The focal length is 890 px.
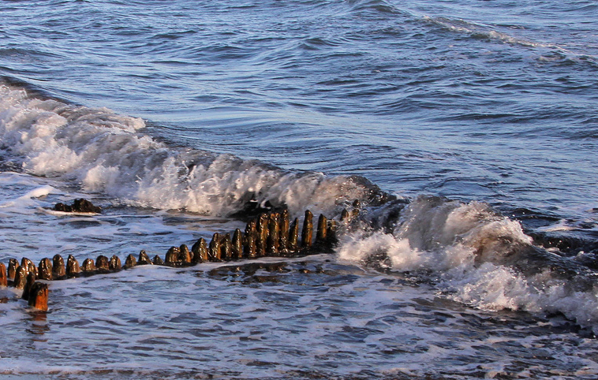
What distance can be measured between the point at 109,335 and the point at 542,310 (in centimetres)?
433

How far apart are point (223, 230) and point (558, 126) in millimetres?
8513

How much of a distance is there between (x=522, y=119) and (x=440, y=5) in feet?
58.9

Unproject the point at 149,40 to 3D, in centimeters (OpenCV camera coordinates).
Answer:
(-468, -467, 2777)

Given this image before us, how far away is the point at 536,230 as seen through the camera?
1143 cm

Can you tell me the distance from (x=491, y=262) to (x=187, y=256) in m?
3.33

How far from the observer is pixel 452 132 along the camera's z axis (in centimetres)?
1717

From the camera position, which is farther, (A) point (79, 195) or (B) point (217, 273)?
(A) point (79, 195)

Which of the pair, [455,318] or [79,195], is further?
[79,195]

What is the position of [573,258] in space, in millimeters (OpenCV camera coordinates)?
(3016, 780, 10560)

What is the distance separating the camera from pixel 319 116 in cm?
1826

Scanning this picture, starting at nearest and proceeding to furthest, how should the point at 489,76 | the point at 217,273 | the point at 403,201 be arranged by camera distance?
1. the point at 217,273
2. the point at 403,201
3. the point at 489,76

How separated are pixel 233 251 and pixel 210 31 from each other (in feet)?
66.5

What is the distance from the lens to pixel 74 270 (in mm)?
8701

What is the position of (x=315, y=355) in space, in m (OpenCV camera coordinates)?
(0.13, 1.37, 7.39)

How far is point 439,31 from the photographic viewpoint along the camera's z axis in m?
28.0

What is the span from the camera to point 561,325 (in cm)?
885

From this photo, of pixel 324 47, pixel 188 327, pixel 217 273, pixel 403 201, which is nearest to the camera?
pixel 188 327

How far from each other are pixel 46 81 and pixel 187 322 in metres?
14.6

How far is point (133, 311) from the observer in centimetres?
797

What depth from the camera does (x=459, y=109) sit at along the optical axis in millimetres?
19036

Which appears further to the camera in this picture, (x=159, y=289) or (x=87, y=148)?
(x=87, y=148)

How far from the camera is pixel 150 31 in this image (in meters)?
29.5
